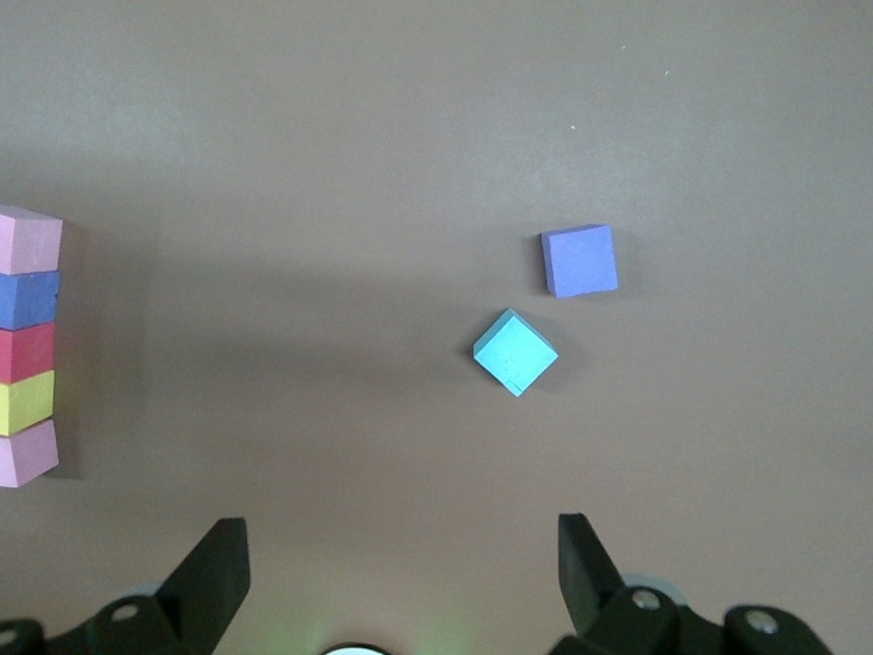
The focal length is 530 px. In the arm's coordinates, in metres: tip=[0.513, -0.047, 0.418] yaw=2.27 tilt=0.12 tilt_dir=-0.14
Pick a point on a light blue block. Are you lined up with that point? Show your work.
Light blue block: pixel (510, 351)
Going straight down, the gripper lands at: (459, 309)
Error right in the picture ≈ 0.053 m
Error up in the picture ≈ -0.034 m
Picture right, in the arm's axes = (cos(yaw), sin(yaw)) = (cos(2.27), sin(2.27)) = (-0.644, 0.765)
Picture up, in the arm's axes = (-sin(yaw), cos(yaw)) = (-0.765, -0.644)
Move = error right × picture right + error up × picture up = 0.053 × (-0.644, 0.765) + (-0.034) × (-0.765, -0.644) = (-0.008, 0.062) m
Target = tip + move = (0.513, -0.047) + (-0.008, 0.062) = (0.505, 0.015) m
Length of the move = √((-0.008)² + 0.062²) = 0.063 m
Lined up (within 0.02 m)? 0.063 ≥ 0.02, so no
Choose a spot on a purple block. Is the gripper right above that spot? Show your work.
Purple block: pixel (580, 255)
Going straight down, the gripper lands at: (459, 309)
Error right in the picture ≈ 0.117 m
Error up in the picture ≈ 0.060 m
Picture right, in the arm's axes = (cos(yaw), sin(yaw)) = (cos(2.27), sin(2.27)) = (-0.644, 0.765)
Picture up, in the arm's axes = (-sin(yaw), cos(yaw)) = (-0.765, -0.644)
Move = error right × picture right + error up × picture up = 0.117 × (-0.644, 0.765) + 0.060 × (-0.765, -0.644) = (-0.121, 0.051) m
Target = tip + move = (0.513, -0.047) + (-0.121, 0.051) = (0.392, 0.004) m
Length of the move = √((-0.121)² + 0.051²) = 0.131 m
Lined up (within 0.02 m)? 0.131 ≥ 0.02, so no
